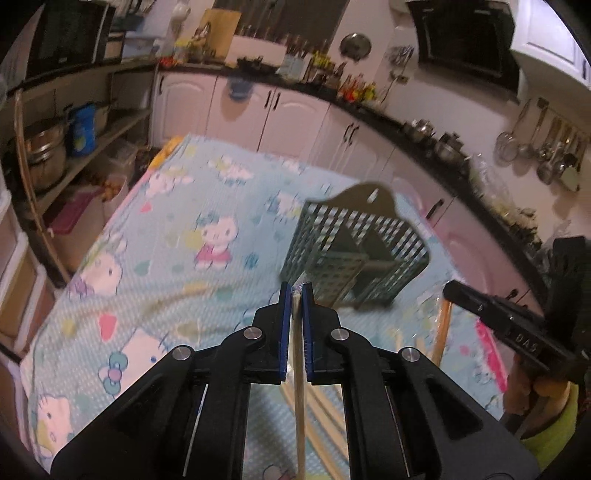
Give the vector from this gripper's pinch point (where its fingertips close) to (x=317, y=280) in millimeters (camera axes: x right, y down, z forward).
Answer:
(26, 15, 119)

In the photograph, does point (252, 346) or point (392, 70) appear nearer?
point (252, 346)

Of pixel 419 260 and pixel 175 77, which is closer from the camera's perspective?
pixel 419 260

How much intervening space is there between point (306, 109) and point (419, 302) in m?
1.493

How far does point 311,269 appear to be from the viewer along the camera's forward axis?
0.762ft

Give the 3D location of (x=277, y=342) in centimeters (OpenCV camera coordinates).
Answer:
(-0.6, 3.8, 7.4)

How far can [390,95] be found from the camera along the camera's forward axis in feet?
5.146

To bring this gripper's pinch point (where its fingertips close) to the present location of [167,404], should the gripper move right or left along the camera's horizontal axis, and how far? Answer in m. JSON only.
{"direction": "left", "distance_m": 0.036}

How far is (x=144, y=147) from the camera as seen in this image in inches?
41.91

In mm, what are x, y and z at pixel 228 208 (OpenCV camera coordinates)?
(-118, -49, 390)

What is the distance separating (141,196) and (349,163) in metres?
1.103

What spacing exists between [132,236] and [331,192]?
0.448 m

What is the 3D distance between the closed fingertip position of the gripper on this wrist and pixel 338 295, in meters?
0.169

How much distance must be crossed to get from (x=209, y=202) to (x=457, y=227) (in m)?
0.695

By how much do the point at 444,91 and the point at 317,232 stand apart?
162.3 cm

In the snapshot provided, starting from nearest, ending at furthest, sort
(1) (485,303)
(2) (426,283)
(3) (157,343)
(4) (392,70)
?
1. (1) (485,303)
2. (3) (157,343)
3. (2) (426,283)
4. (4) (392,70)

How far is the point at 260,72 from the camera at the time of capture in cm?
122.2

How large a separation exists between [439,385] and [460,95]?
164.1cm

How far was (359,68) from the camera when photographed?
5.450 ft

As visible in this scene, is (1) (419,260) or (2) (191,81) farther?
(2) (191,81)

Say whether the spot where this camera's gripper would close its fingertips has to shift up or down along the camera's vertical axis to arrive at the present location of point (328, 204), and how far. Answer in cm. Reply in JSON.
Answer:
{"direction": "up", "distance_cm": 7.2}

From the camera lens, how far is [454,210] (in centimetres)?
59.8

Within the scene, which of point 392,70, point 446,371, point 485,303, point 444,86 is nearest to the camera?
point 485,303

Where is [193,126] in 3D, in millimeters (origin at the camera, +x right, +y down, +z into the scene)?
(-706, -761, 1339)

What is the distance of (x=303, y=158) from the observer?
1722 millimetres

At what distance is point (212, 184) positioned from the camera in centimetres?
42.4

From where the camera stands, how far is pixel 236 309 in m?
0.253
